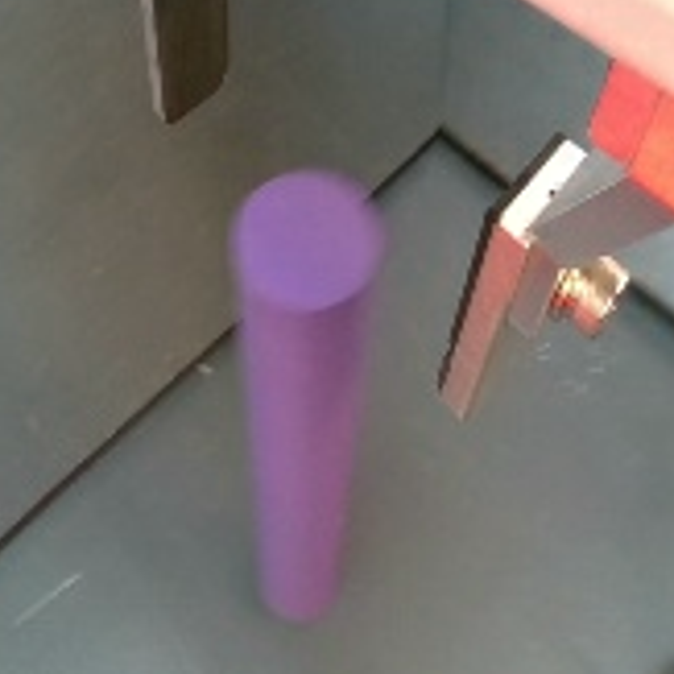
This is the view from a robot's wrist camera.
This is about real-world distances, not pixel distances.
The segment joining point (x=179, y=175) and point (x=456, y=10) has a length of 7.4 in.
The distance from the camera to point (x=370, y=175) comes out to 14.0 in.
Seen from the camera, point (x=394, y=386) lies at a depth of 12.3 in.
